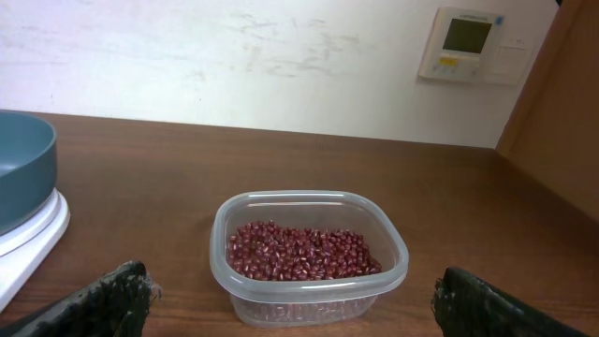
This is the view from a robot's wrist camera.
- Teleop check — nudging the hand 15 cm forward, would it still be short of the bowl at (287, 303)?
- No
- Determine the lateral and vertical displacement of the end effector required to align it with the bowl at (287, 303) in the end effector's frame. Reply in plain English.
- To line the gripper up with the bowl at (287, 303) in its own frame, it should move 0.7 cm left and 10.3 cm down.
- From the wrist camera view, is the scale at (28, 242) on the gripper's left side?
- Yes
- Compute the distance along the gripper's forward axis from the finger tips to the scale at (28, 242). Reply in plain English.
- The scale at (28, 242) lies ahead of the gripper tips, along the gripper axis, by 14.5 cm.
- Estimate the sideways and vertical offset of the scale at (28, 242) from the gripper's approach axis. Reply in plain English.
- To center the scale at (28, 242) on the tool axis, the gripper moves 24.3 cm left and 10.3 cm down.
